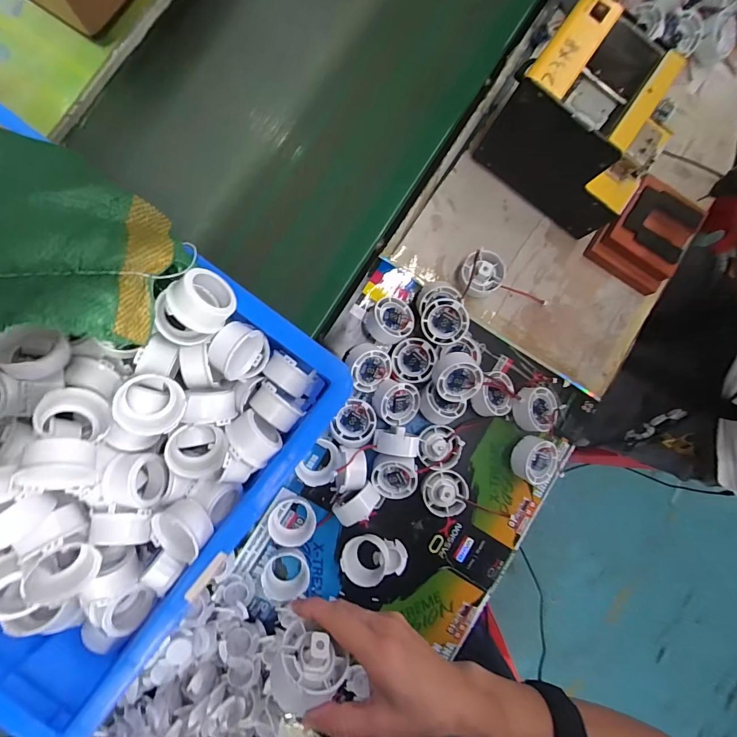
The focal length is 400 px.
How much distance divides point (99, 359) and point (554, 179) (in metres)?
0.536

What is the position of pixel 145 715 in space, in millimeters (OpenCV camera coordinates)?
(-238, 371, 427)

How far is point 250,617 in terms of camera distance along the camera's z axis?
18.60 inches

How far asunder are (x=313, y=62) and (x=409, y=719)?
27.80 inches

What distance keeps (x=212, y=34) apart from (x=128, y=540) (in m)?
0.617

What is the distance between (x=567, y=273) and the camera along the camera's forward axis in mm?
537

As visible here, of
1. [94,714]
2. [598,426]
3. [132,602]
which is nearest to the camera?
[94,714]

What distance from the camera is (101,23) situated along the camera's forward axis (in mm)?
474

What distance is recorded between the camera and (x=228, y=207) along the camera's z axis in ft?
1.689

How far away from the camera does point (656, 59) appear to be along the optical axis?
0.420 metres

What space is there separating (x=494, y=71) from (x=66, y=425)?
26.76 inches

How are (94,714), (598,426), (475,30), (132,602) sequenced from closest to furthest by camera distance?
(94,714)
(132,602)
(475,30)
(598,426)

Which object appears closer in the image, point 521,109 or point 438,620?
point 521,109

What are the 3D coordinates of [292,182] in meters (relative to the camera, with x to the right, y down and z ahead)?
(-0.100, -0.243, 0.520)

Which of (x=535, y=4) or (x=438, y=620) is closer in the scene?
(x=438, y=620)

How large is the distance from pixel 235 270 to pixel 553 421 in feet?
1.436

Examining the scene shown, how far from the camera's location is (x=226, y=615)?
0.453 m

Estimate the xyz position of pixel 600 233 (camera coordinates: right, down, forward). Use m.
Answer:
(0.306, -0.178, 0.528)

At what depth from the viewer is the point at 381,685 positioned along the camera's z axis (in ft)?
0.931

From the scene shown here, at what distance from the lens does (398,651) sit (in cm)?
29.2

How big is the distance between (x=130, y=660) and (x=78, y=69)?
26.02 inches

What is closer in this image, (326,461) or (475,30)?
(326,461)

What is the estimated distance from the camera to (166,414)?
36.6 cm
